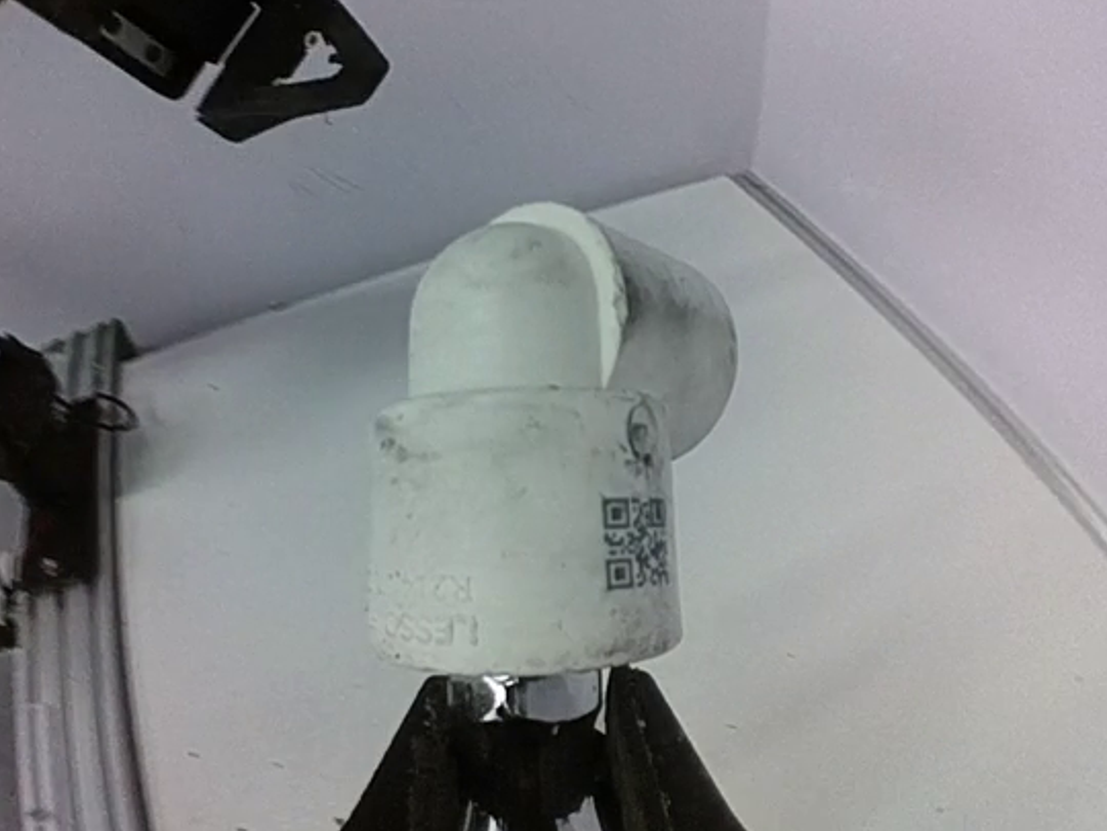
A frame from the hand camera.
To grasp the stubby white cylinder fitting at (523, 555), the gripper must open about 3.5 centimeters.
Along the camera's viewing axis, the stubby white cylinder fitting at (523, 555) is 7.1 centimeters out.
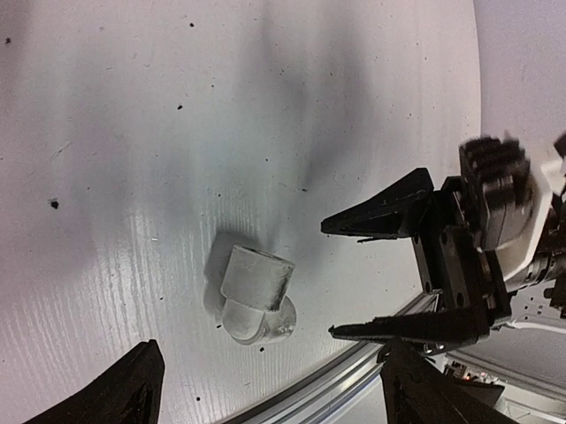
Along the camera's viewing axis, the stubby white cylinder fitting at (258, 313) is 15.7 centimeters out.
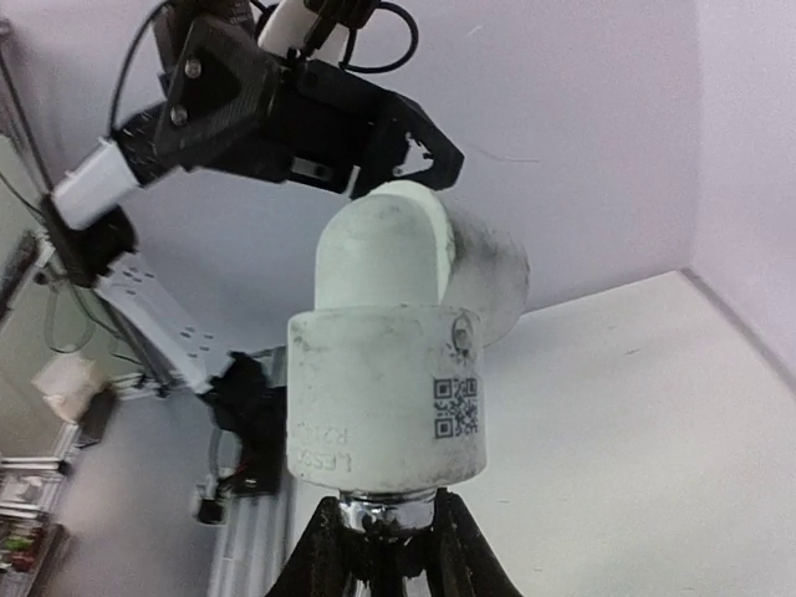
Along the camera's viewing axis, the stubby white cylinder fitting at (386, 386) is 6.7 centimeters out.
